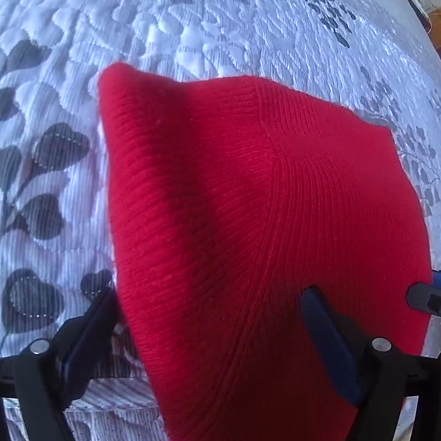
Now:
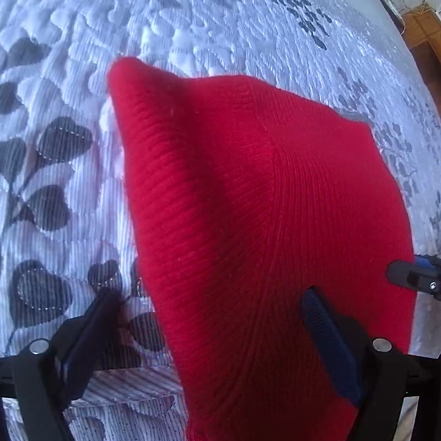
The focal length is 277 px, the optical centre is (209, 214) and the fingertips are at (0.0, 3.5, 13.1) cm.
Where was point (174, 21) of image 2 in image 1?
[184, 18]
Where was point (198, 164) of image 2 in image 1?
[182, 179]
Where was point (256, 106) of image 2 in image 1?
[261, 110]
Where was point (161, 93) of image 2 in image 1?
[150, 101]
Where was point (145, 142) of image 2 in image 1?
[126, 156]
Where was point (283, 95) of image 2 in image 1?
[296, 98]
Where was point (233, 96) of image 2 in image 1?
[235, 100]
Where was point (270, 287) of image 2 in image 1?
[256, 310]
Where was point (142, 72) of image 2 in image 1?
[131, 79]
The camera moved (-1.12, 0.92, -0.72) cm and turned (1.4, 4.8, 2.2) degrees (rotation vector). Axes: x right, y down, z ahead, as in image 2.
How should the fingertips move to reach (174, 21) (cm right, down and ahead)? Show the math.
Same point in image 1: (184, 18)
Lens distortion: large, but it has little effect on this depth
Corrected for the turn = (184, 18) rotated by (-1.4, -4.8, -2.2) degrees = (154, 27)
Shift in x = 154 - 174 = -20 px
Pixels from centre = 154 - 209 = -55 px
Depth = (focal length * move right - pixels from centre * move ahead) / shift = (277 * (-1.12) - (-55) * (-0.72)) / (-20) = (-310.24 - 39.6) / (-20) = -349.84 / (-20) = 17.5 cm
Right of the camera ≈ -2.7 cm
Down from the camera ≈ -15.0 cm
Offset = (right, down, depth) - fingertips = (-2.7, -15.0, 17.5) - (0.0, 3.5, 13.1) = (-2.7, -18.5, 4.4) cm
Would closing now pinch that exact spot? no
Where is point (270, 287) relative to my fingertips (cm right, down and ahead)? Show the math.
Same point in image 1: (256, 310)
Lens distortion: too large to triangulate
Depth ≈ 12.5 cm
Right of the camera ≈ 2.9 cm
Down from the camera ≈ 3.4 cm
Offset = (right, down, depth) - fingertips = (2.9, 3.4, 12.5) - (0.0, 3.5, 13.1) = (2.9, -0.1, -0.6) cm
Would closing now pinch that exact spot? maybe
